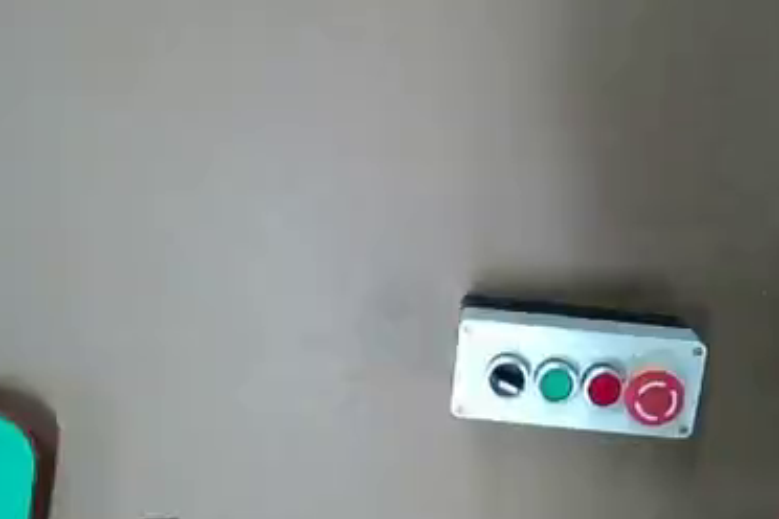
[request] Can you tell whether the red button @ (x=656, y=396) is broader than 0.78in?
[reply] Yes
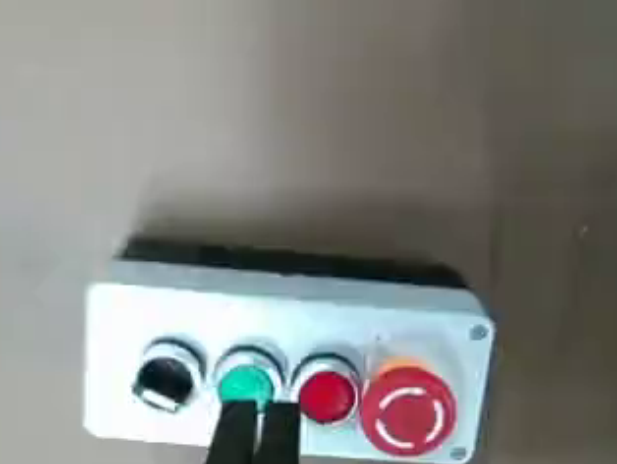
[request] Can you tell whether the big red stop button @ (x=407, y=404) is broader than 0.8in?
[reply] Yes
